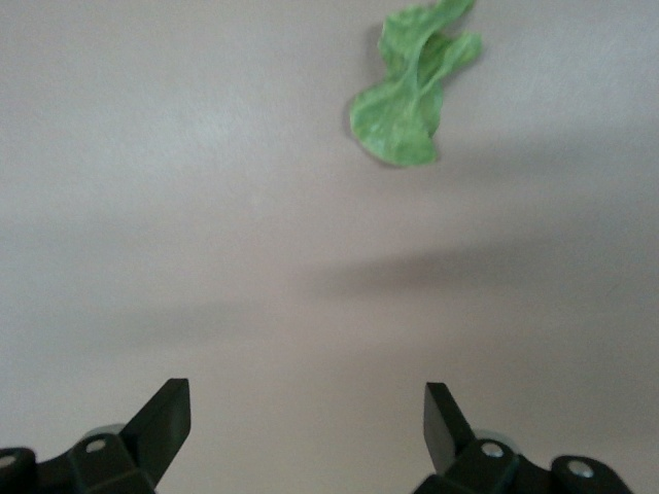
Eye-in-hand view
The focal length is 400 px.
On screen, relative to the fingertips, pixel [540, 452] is lower.
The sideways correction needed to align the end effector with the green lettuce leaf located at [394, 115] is 2.2in right.
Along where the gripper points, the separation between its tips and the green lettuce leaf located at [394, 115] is 5.8in.
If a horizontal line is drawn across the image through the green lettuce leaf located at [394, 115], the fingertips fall below it.
